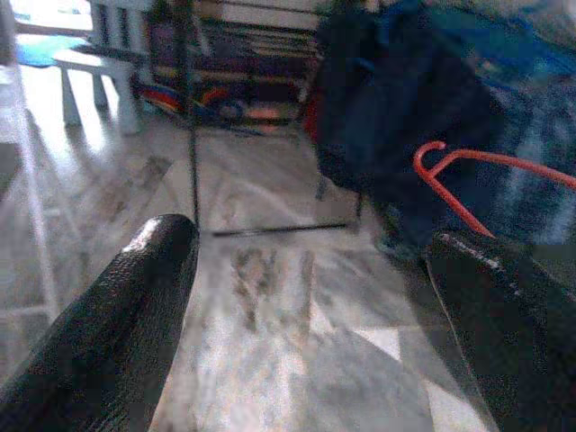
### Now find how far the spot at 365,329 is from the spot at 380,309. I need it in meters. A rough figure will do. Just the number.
0.09

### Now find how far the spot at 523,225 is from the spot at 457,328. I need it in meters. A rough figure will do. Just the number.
0.68

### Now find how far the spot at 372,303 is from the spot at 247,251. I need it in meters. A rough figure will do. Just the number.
0.41

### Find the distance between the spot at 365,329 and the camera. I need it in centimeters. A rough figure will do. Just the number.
100

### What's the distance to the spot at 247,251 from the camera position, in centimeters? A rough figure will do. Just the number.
114

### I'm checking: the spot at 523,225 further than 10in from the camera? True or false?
True

